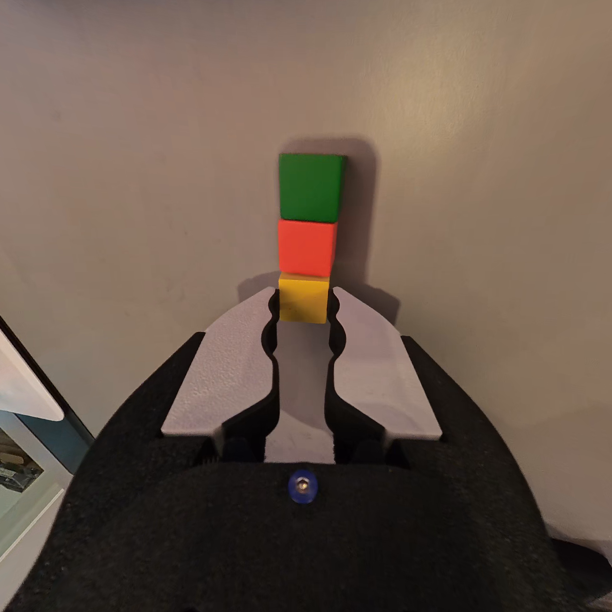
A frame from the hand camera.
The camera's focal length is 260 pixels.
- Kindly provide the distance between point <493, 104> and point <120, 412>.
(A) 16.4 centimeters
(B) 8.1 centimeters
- A
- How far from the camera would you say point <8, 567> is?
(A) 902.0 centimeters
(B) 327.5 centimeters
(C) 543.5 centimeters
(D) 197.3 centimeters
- D
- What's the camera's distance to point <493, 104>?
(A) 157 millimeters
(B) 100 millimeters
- B
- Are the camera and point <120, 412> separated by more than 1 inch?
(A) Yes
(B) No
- A
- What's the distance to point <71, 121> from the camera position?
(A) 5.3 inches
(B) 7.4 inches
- A
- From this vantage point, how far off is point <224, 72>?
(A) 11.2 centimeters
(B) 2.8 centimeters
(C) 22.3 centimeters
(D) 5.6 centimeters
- A
